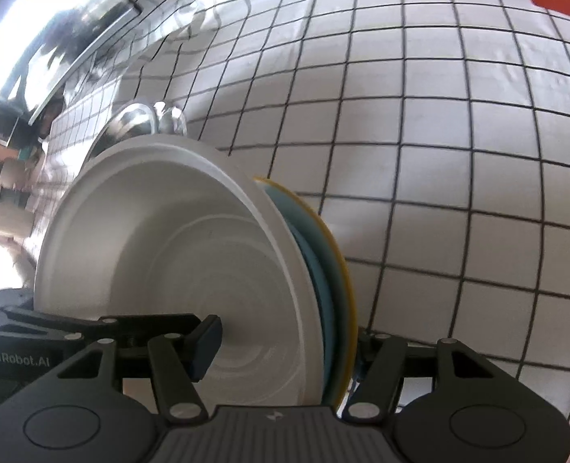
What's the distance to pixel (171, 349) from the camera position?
Estimated at 8.0 centimetres.

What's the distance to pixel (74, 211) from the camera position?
Estimated at 14.0 centimetres.

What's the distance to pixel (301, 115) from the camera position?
Estimated at 22.1 centimetres.

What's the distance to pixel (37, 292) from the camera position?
Estimated at 13.5 centimetres.

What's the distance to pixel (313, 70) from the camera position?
Estimated at 22.6 centimetres.

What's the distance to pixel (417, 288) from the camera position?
Estimated at 15.5 centimetres.

